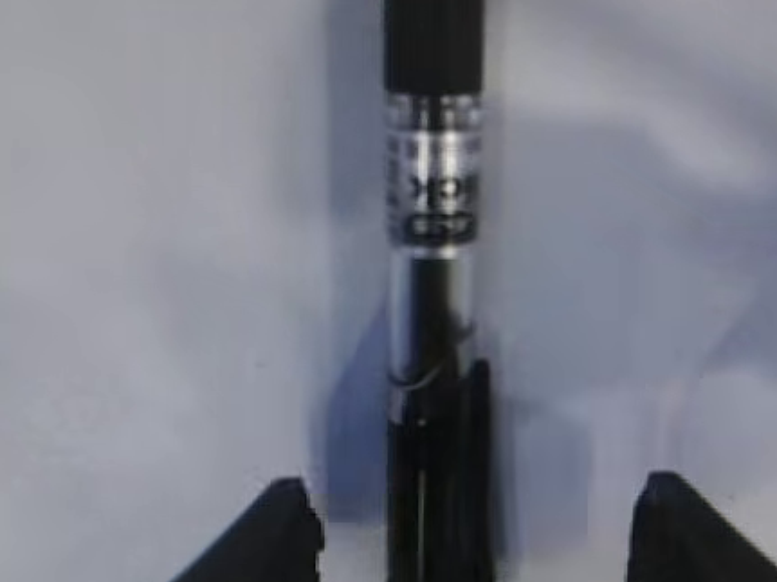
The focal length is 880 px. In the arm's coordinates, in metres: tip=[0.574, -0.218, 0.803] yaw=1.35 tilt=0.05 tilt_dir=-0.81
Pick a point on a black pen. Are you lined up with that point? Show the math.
Black pen: at (437, 278)
Where the gripper would land: (467, 500)
Gap right in the image ≈ -0.004 m
Gap up in the image ≈ 0.032 m
Image right, in the arm's axes = (cos(yaw), sin(yaw)) = (cos(1.35), sin(1.35)) = (0.219, 0.976)
Image up, in the arm's axes = (-sin(yaw), cos(yaw)) = (-0.976, 0.219)
Move = gap right · image right + gap up · image up = -0.004 · (0.219, 0.976) + 0.032 · (-0.976, 0.219) = (-0.032, 0.003) m
New position = tip + move = (0.574, -0.218) + (-0.032, 0.003) = (0.542, -0.215) m
Length of the move = √((-0.032)² + 0.003²) = 0.032 m
Lined up (within 0.02 m)? 0.032 ≥ 0.02, so no
